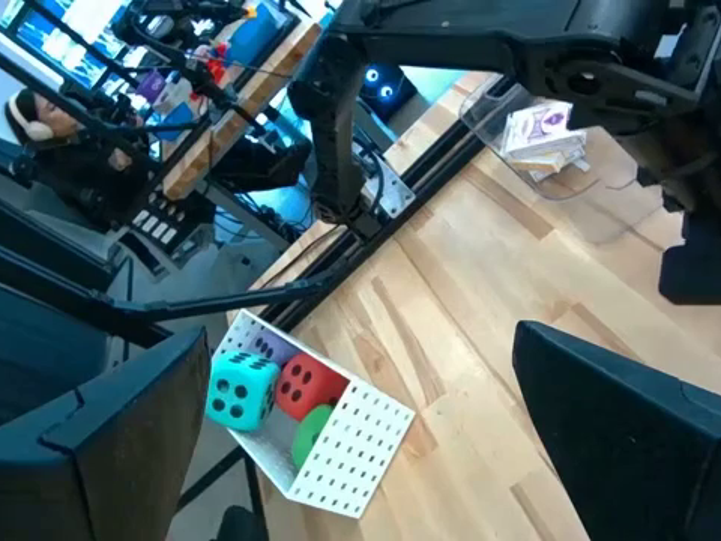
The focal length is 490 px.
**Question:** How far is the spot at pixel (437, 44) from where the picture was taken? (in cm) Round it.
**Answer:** 34

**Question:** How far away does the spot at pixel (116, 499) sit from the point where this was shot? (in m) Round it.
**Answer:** 0.07

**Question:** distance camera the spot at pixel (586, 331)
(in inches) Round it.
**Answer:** 21

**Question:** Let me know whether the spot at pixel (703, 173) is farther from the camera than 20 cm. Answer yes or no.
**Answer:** Yes.

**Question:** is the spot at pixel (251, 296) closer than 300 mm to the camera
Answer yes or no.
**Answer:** No.

